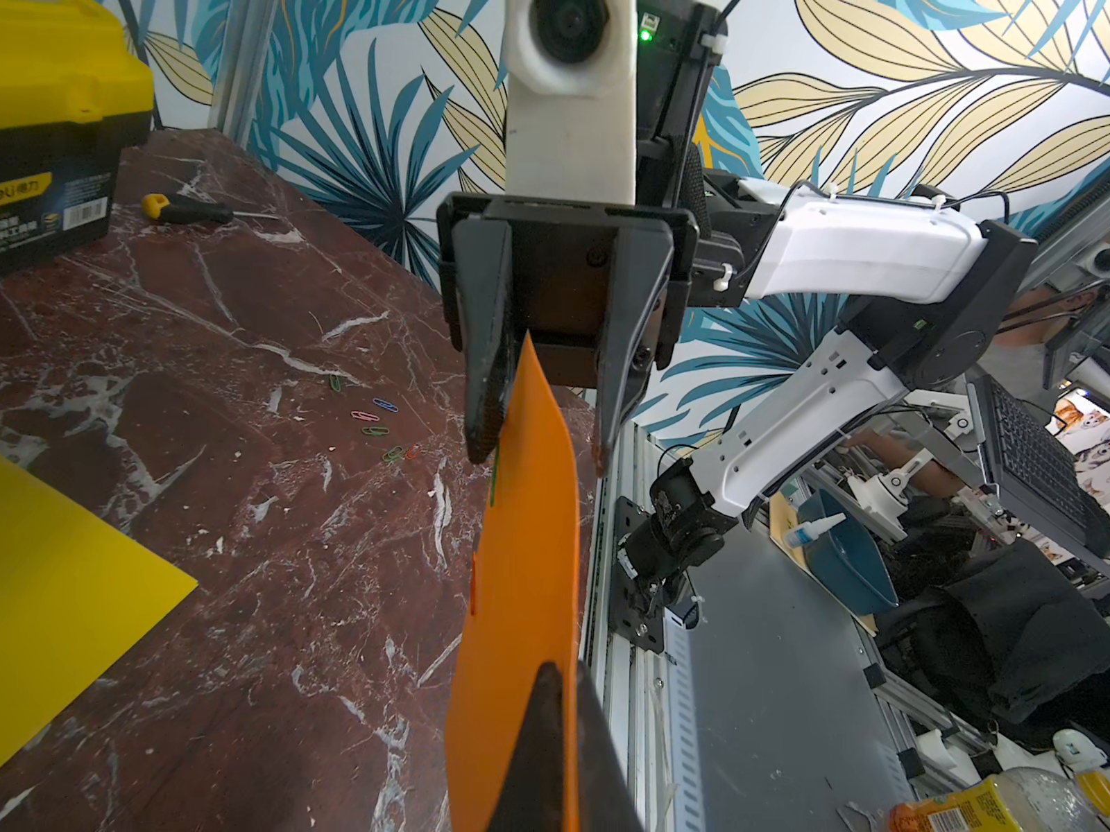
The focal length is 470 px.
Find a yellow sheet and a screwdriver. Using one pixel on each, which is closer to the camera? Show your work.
Yellow sheet: at (28, 591), depth: about 25.8 cm
Screwdriver: at (175, 209), depth: about 48.9 cm
Compare the depths: 25.8 < 48.9
Closer: yellow sheet
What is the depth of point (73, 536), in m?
0.28
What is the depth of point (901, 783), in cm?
60.9
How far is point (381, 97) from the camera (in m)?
0.66
